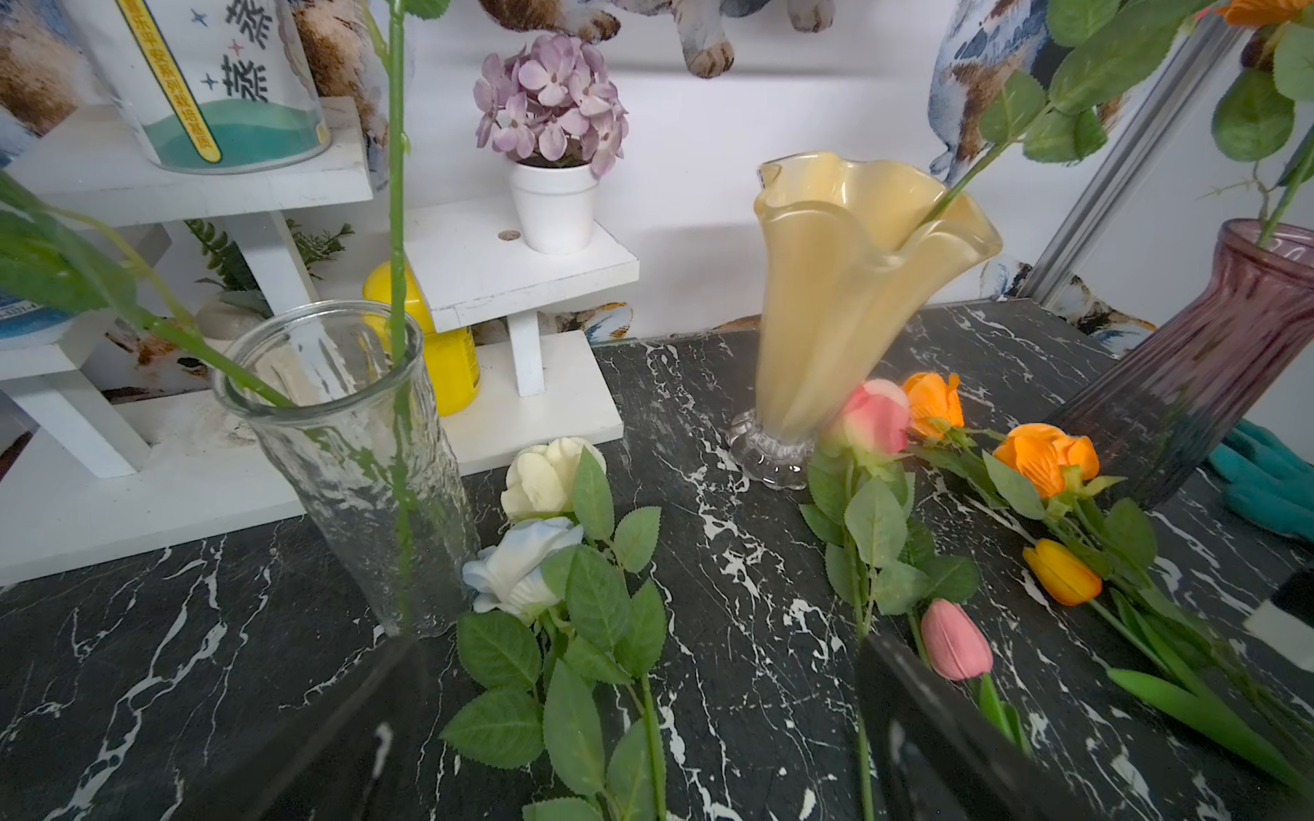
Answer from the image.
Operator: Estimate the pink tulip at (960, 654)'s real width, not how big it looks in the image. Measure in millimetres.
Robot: Looks like 34 mm.
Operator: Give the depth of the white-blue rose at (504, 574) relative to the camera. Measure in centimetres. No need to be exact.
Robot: It's 28 cm away.
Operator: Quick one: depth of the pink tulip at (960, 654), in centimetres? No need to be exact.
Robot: Approximately 29 cm.
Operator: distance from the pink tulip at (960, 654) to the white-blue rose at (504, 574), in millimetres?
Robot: Around 290 mm.
